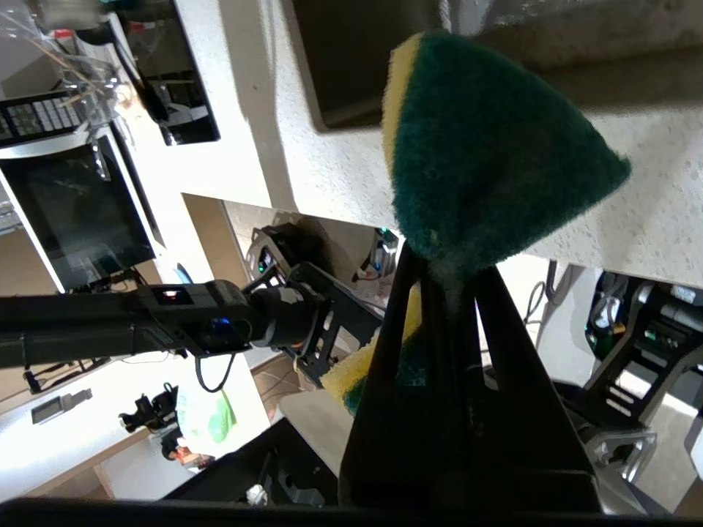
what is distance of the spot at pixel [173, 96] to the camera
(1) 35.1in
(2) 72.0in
1
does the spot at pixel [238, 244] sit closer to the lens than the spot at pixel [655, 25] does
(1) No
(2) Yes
1
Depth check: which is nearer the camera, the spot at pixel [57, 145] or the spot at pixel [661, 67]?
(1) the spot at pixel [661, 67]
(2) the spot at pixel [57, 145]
1
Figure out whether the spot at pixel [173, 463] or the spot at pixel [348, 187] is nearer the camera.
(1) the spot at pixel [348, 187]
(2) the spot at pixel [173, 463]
1
